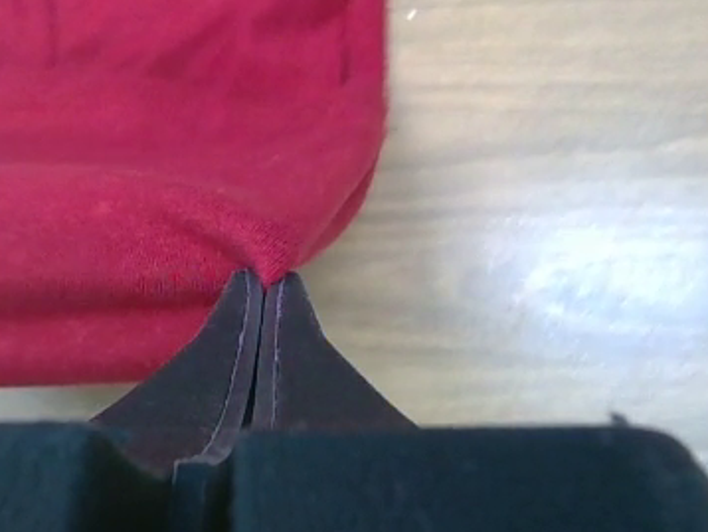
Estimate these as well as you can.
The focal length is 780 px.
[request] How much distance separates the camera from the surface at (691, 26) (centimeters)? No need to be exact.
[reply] Approximately 32 cm.
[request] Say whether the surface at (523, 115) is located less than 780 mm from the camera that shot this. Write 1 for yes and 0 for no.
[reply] 1
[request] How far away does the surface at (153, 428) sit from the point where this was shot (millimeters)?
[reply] I'd estimate 79 mm.
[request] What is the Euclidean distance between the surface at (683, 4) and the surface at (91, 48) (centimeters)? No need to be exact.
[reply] Best guess: 26 cm.
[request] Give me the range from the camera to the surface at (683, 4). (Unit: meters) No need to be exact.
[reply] Looks like 0.33 m.
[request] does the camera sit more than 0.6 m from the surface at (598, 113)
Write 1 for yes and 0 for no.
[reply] 0
